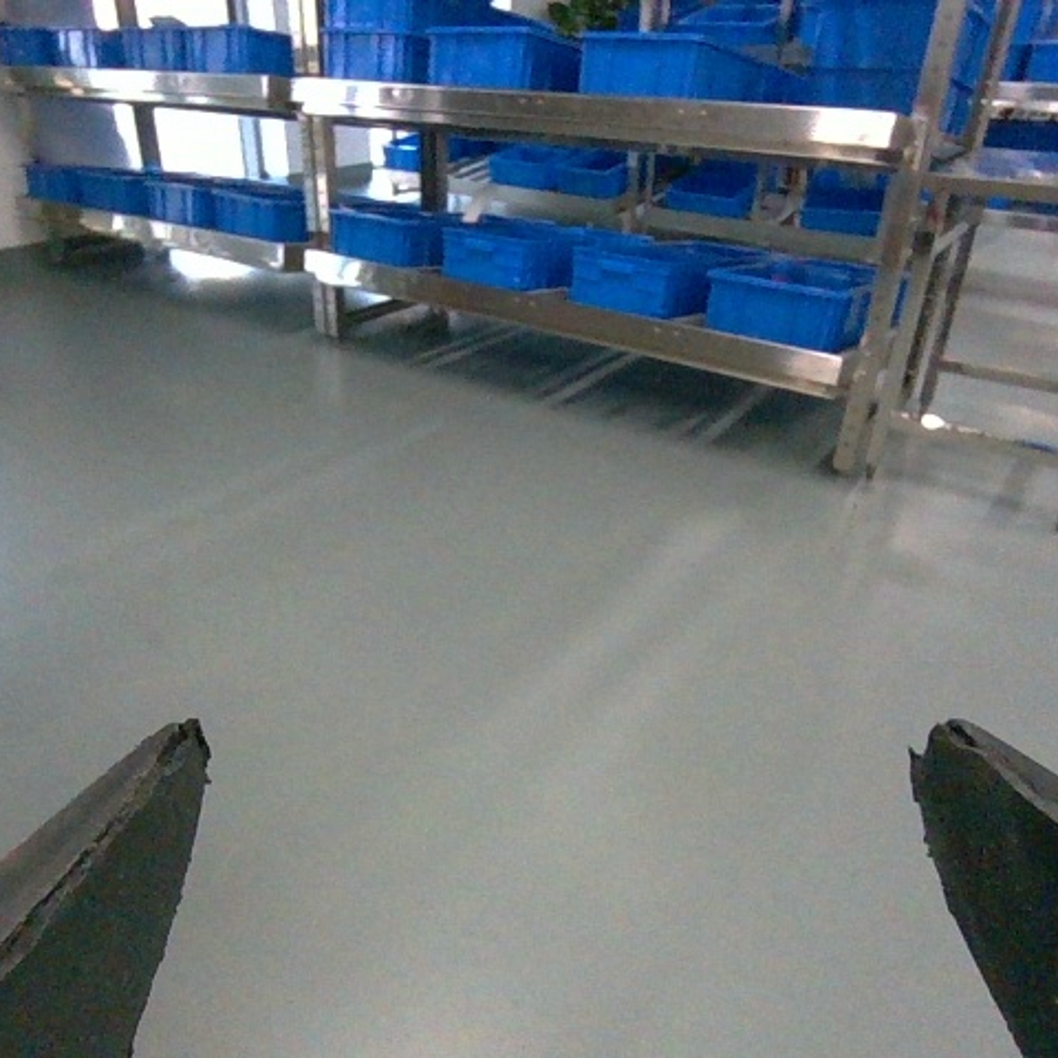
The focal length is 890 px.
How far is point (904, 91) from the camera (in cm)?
223.8
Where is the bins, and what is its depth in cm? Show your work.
Location: (803, 303)
Opposite edges: (708, 290), (867, 313)
Apparent span = √((867 - 708)² + (313 - 290)²) = 161 px
True span ≈ 40.9 cm
Depth = focal length · true span / apparent span = 890 · 40.9 / 161 = 226.1 cm
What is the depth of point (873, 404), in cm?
256.3
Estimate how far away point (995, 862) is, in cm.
9.0
